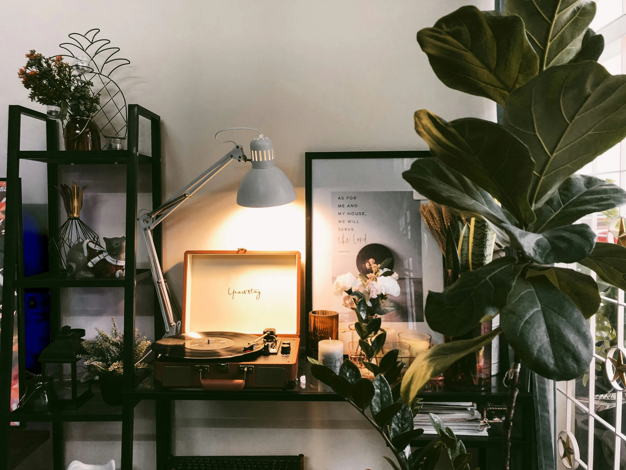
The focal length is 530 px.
<question>In the real world, how wide is the brown leather turntable case @ (239, 311)? Tell me briefly.</question>
<answer>About 0.37 m.</answer>
<question>Which sits further from the lens, the brown leather turntable case @ (239, 311) or the grey desk lamp @ (248, 195)? Tell me briefly.</question>
<answer>The brown leather turntable case, by depth.</answer>
<question>Roughly how long would you say the vinyl record @ (207, 345) is? Tell me briefly.</question>
<answer>0.29 m end to end.</answer>
<question>Tell me which of the wire pineapple sculpture @ (100, 76) and the vinyl record @ (207, 345) is more distant from the lens. Answer in a sentence.</question>
<answer>The wire pineapple sculpture is farther.</answer>
